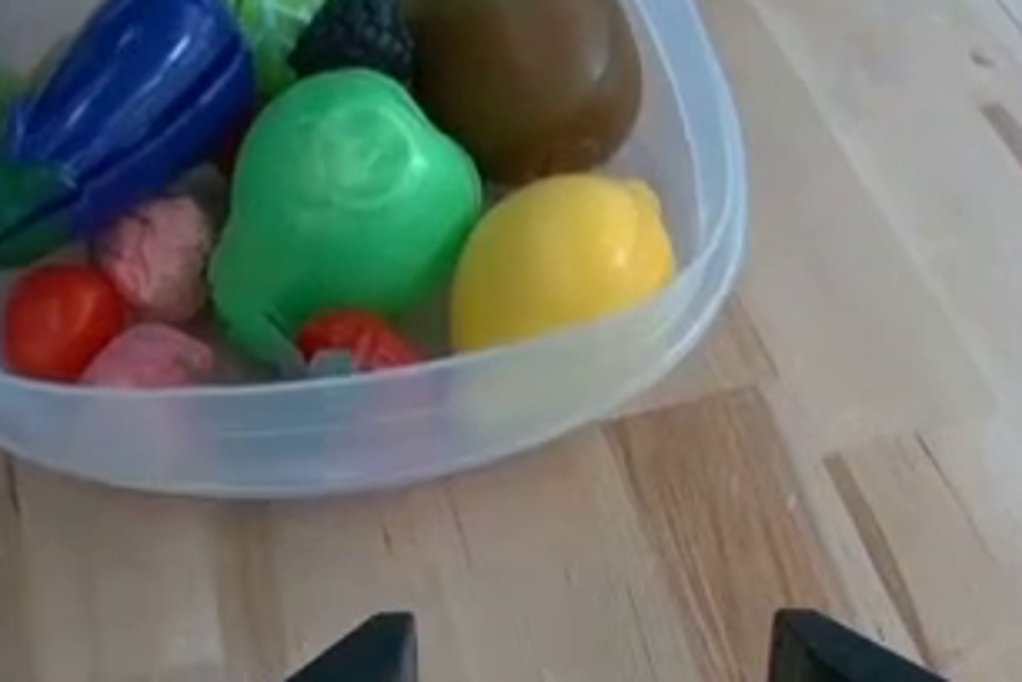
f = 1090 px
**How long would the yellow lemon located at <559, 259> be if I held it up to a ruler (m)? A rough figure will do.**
~0.04 meters

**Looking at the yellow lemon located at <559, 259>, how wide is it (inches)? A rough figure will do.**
~1 inch

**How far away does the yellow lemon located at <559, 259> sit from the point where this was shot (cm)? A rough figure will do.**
~21 centimeters

